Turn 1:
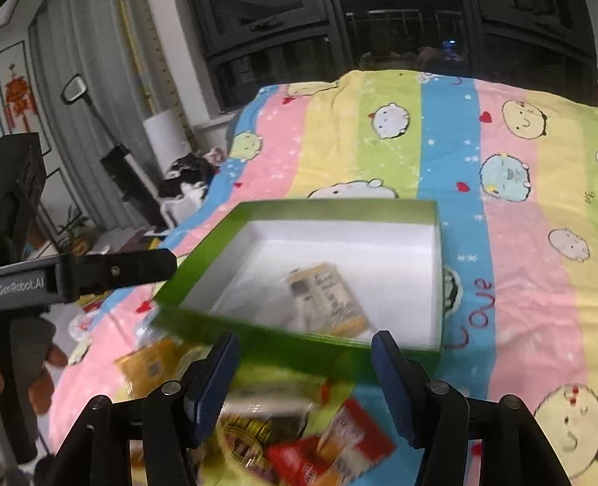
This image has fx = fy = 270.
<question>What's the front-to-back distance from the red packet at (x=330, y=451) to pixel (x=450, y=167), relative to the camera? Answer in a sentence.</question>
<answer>Along the optical axis, pixel (x=450, y=167) is offset behind the red packet at (x=330, y=451) by 28.1 cm.</answer>
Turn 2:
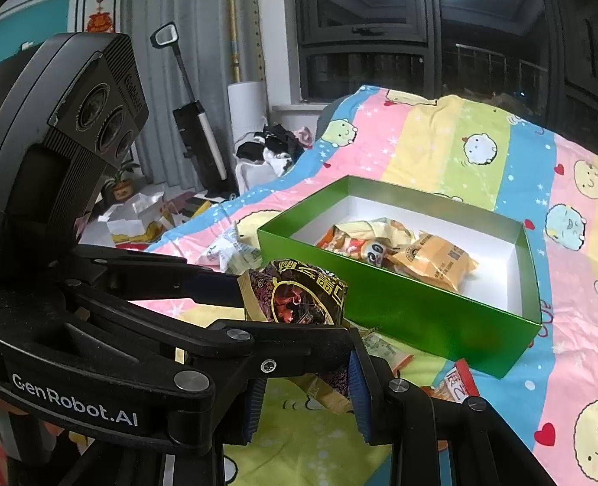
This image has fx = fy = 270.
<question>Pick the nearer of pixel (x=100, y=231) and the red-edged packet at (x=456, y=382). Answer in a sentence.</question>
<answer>Pixel (x=100, y=231) and the red-edged packet at (x=456, y=382) differ in depth, and the closer of them is the red-edged packet at (x=456, y=382).</answer>
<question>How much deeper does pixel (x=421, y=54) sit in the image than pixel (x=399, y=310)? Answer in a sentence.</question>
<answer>The depth offset of pixel (x=421, y=54) relative to pixel (x=399, y=310) is 64.8 cm.</answer>
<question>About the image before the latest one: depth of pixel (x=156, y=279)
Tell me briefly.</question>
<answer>The camera's distance to pixel (x=156, y=279) comes out to 12.6 cm.</answer>
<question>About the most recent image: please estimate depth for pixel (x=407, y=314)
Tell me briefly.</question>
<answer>The distance between the lens and pixel (x=407, y=314) is 19.7 cm.</answer>
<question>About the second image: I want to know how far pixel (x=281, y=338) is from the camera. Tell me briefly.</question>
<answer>The depth of pixel (x=281, y=338) is 7.6 cm.</answer>
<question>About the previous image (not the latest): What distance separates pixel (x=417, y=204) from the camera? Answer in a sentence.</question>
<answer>Seen from the camera, pixel (x=417, y=204) lies at a depth of 28.8 cm.</answer>
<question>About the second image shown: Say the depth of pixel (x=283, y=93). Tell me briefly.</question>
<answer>Pixel (x=283, y=93) has a depth from the camera of 121.4 cm.</answer>
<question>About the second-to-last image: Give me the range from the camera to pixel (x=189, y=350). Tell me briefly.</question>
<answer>Measured from the camera, pixel (x=189, y=350) is 25.2 cm away.</answer>
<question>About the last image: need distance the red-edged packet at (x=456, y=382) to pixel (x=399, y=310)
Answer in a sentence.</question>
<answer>The estimated distance from pixel (x=399, y=310) to the red-edged packet at (x=456, y=382) is 7.7 cm.</answer>
